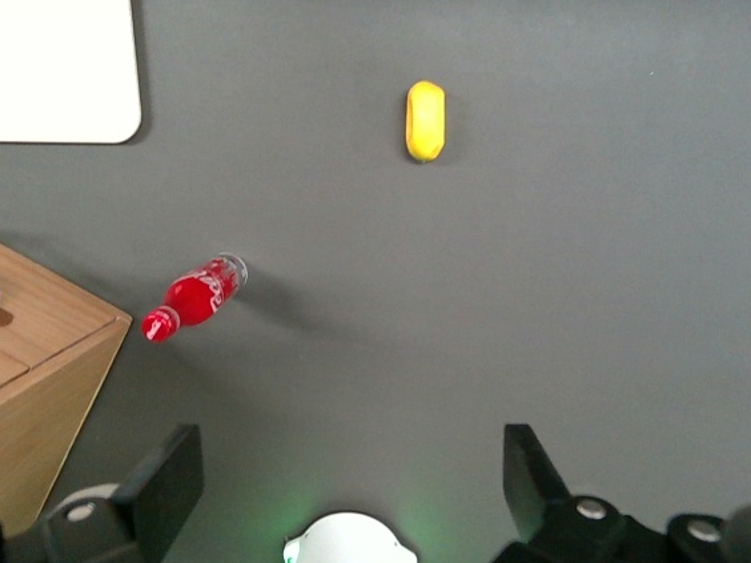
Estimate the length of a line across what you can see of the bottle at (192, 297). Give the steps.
Physical size ≈ 5.1 cm
Edge pixels: (176, 279), (209, 316)
Apparent size = √((209 − 176)² + (316 − 279)²) = 50 px
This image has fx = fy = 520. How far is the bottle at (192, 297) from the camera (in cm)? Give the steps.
Distance from the camera = focal length × physical size ÷ apparent size = 520 × 5.1 ÷ 50 = 53.0 cm
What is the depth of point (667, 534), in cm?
9.4
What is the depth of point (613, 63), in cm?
55.9
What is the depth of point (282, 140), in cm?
59.8
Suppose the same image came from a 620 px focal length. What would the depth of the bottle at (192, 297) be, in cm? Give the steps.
Distance from the camera = focal length × physical size ÷ apparent size = 620 × 5.1 ÷ 50 = 63.2 cm
